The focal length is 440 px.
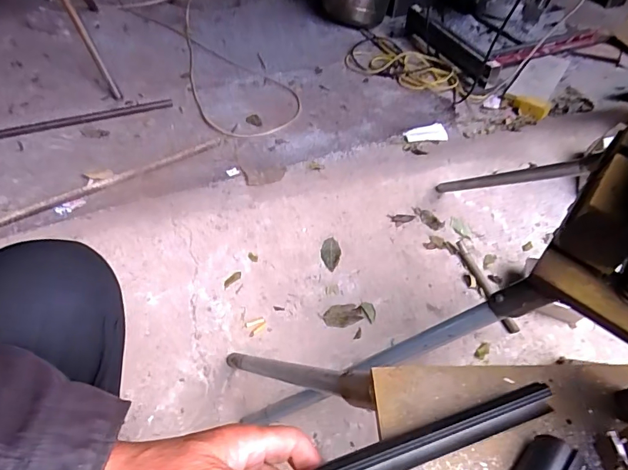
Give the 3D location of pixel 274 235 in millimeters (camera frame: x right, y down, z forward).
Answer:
(-83, 2, 936)

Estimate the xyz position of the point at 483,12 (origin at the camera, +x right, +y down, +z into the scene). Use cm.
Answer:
(72.4, -94.9, 188.2)

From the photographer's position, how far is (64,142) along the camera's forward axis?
1.142m

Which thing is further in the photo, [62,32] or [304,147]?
[62,32]

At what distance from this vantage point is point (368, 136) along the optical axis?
4.140 feet

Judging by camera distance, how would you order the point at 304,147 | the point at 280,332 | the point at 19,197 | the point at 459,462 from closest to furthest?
1. the point at 459,462
2. the point at 280,332
3. the point at 19,197
4. the point at 304,147

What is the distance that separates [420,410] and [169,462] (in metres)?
0.196

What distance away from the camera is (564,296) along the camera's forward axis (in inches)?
16.66

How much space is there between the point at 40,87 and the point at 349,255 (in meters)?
1.040

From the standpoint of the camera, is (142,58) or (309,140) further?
(142,58)

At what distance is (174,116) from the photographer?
1.274 m

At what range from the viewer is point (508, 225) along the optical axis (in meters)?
1.022

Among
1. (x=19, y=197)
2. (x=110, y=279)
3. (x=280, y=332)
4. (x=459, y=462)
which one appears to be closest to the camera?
(x=459, y=462)

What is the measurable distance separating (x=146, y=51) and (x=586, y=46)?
167.1 centimetres

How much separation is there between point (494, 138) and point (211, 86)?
0.869 m

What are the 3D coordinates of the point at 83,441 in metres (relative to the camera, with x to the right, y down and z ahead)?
(-0.141, 0.126, 0.269)

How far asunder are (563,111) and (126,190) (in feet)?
4.389

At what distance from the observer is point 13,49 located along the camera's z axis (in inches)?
55.47

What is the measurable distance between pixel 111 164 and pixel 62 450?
3.232 feet

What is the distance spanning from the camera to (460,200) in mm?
1061

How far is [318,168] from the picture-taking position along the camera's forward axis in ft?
3.725

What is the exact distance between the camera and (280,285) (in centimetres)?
86.5

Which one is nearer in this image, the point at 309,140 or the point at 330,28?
the point at 309,140
